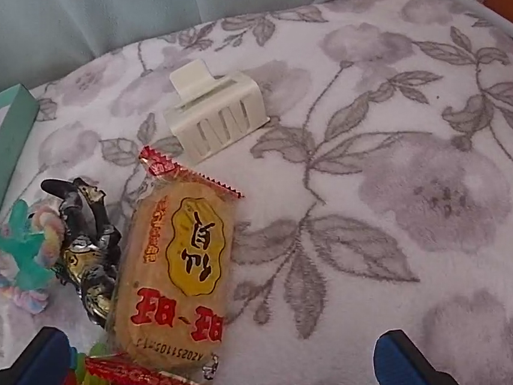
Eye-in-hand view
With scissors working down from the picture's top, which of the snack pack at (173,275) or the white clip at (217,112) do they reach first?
The white clip.

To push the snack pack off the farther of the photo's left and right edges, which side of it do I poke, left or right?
Left.

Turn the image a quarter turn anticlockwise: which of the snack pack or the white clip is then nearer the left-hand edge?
The white clip.

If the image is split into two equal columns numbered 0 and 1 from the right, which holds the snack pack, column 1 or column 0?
Column 1.

